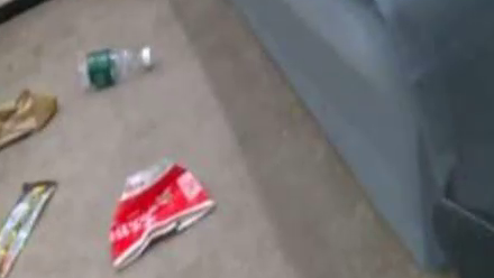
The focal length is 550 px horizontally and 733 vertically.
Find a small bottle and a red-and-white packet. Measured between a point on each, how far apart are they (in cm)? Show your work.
Small bottle: at (106, 66), depth ≈ 122.3 cm
Red-and-white packet: at (162, 201), depth ≈ 84.8 cm
Gap in the image plane ≈ 23.9 cm
Depth gap = 122.3 − 84.8 = 37.5 cm
Total distance = √(gap in the image plane² + depth gap²) = √(23.9² + 37.5²) = 44.5 cm
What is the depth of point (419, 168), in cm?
52.5
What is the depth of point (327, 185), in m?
0.786
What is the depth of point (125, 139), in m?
1.065
